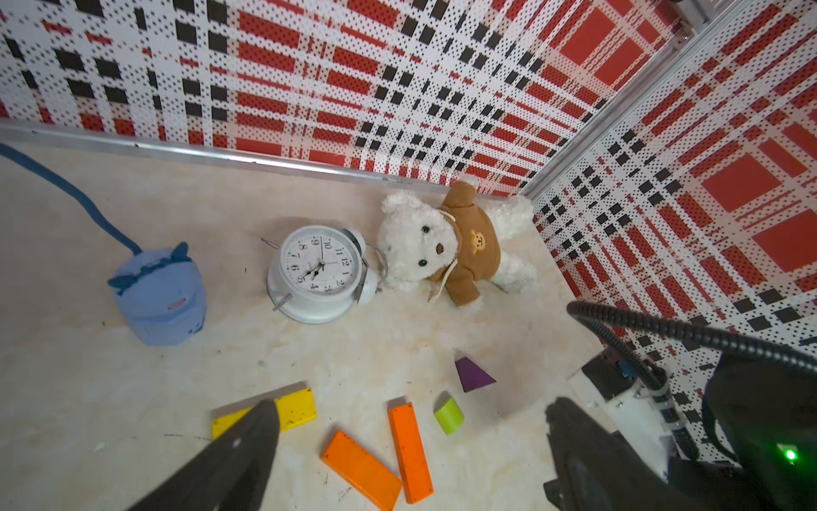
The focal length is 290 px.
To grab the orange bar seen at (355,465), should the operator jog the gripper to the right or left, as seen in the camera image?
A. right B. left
B
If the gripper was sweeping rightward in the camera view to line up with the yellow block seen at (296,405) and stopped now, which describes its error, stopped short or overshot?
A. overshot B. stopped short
A
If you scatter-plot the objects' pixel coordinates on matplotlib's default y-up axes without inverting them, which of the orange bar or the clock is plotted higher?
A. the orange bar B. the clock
A
